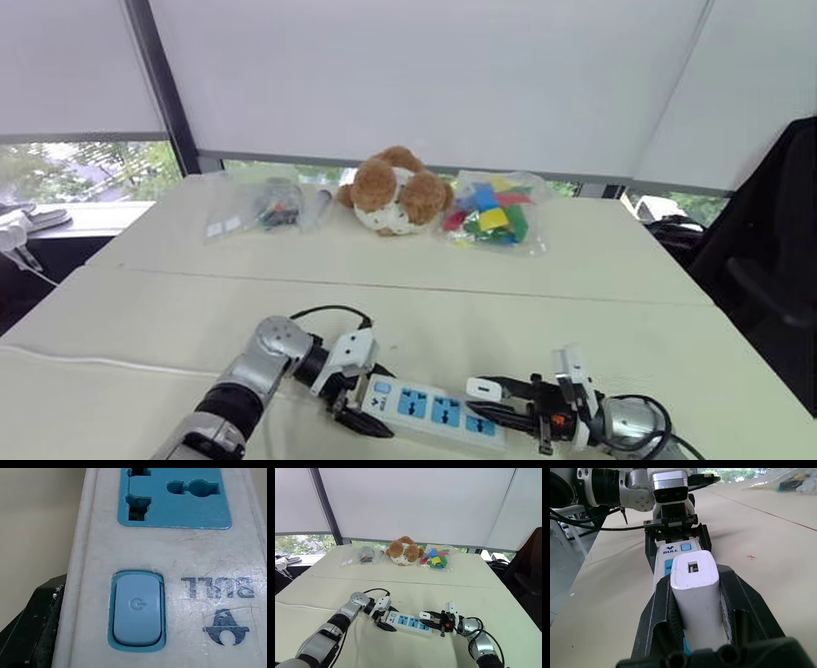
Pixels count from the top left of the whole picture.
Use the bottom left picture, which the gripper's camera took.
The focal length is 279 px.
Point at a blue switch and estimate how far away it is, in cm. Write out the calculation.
Pixel: (137, 619)
Endpoints: (137, 574), (137, 645)
Span in the image = 645 - 574 = 71 px
Real span ≈ 1.8 cm
Distance from the camera = focal length * real span / span in the image = 279 * 1.8 / 71 = 7.1 cm
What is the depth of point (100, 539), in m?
0.076
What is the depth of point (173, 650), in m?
0.062
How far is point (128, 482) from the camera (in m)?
0.089
